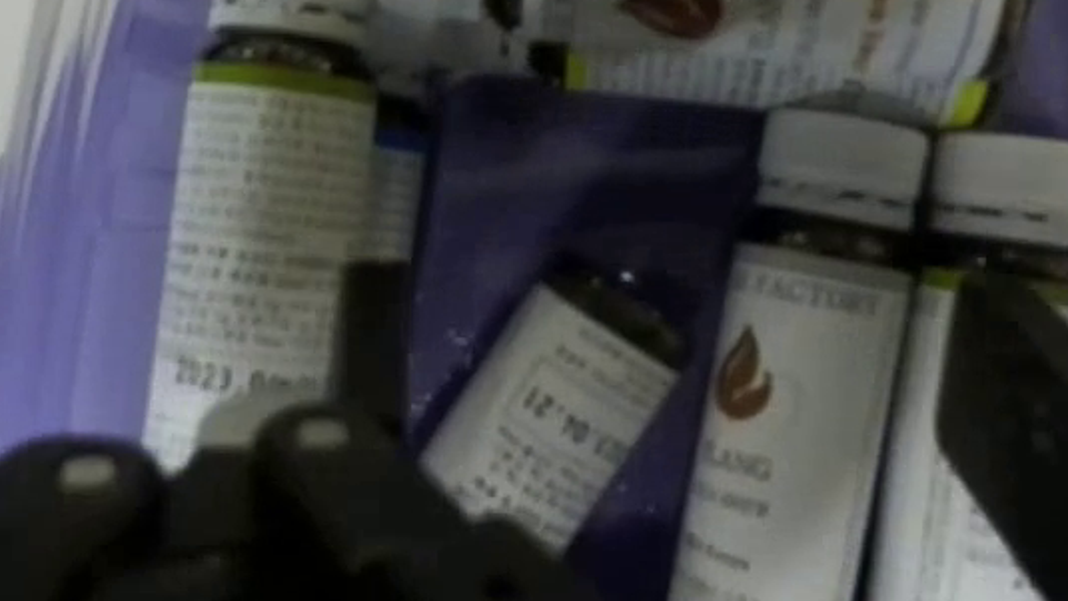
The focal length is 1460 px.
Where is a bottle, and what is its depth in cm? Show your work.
Pixel: (815, 304)
Endpoints: (714, 373), (891, 406)
Size in the image = √((891 - 714)² + (406 - 373)²) = 180 px
Actual size ≈ 2.3 cm
Distance from the camera = focal length × actual size / size in the image = 1460 × 2.3 / 180 = 18.7 cm
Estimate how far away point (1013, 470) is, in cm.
14.7
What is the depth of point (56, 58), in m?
0.233
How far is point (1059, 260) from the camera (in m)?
0.190
